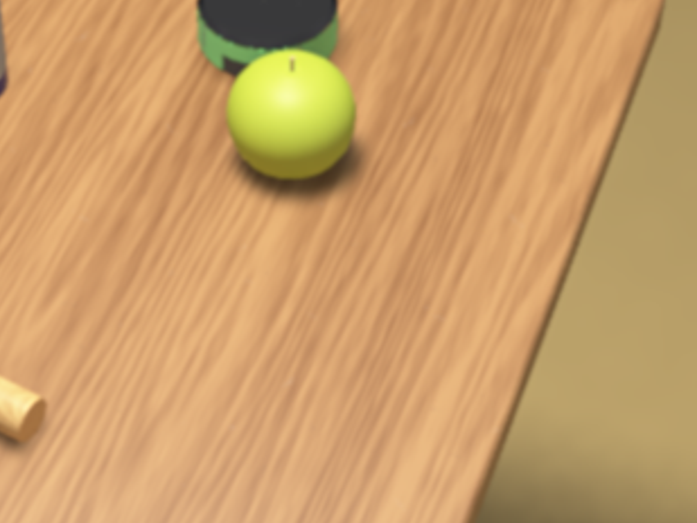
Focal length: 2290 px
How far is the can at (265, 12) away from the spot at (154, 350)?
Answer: Close to 0.24 m.
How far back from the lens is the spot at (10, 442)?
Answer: Close to 1.18 m.
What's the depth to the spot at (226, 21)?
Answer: About 1.34 m.
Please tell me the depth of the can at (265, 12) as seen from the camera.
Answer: The camera is 1.35 m from the can at (265, 12).
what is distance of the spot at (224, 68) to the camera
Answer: Around 1.36 m.
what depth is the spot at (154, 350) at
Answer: Somewhere near 1.22 m.
